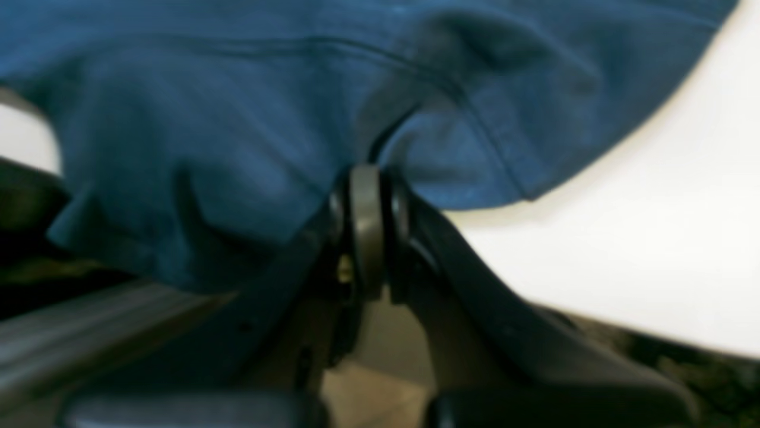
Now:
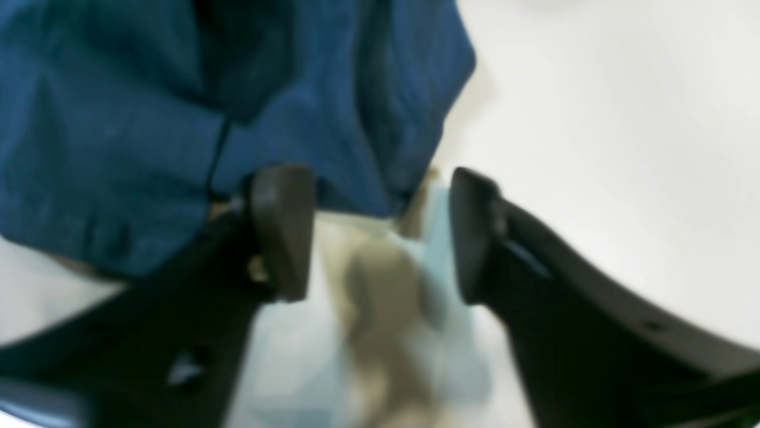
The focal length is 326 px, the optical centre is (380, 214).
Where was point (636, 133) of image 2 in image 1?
out of view
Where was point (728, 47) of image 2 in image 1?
out of view
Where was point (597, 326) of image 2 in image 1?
on the gripper
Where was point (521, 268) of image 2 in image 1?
on the gripper
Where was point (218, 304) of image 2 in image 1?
on the gripper
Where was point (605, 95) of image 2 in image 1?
out of view
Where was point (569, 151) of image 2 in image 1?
out of view
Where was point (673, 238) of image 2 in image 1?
out of view
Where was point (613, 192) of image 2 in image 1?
out of view
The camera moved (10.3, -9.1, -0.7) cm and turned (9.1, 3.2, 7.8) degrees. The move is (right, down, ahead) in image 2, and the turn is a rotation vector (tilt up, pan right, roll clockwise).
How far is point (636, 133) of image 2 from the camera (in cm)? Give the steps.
Match in image 1: out of view, so can't triangulate
Depth: about 11.0 cm
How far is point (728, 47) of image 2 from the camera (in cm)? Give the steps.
Match in image 1: out of view, so can't triangulate
Depth: about 10.9 cm
